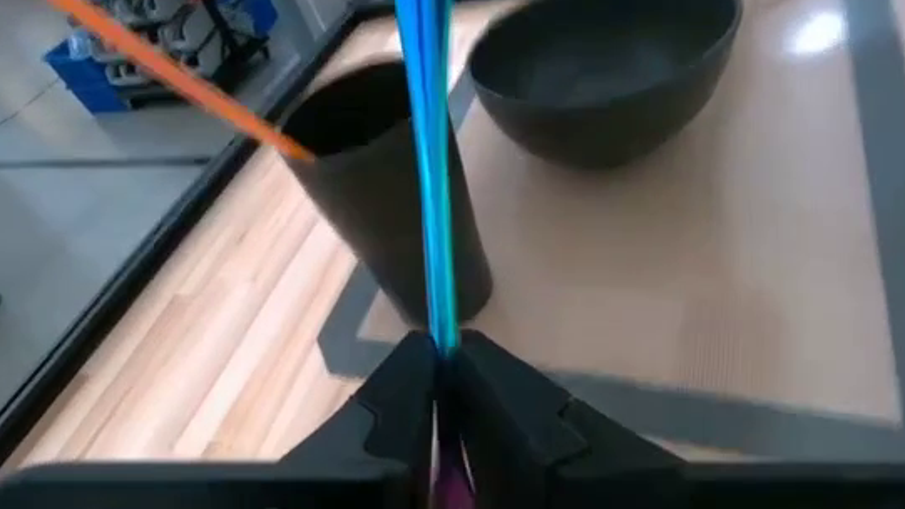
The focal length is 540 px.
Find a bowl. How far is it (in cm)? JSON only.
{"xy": [598, 66], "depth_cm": 38.9}
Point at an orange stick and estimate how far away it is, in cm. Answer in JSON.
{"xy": [121, 39], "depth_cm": 17.4}
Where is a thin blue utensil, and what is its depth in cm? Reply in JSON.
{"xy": [425, 34], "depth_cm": 8.9}
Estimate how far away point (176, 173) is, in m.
2.703
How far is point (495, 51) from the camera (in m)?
0.372
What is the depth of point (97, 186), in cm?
292.1
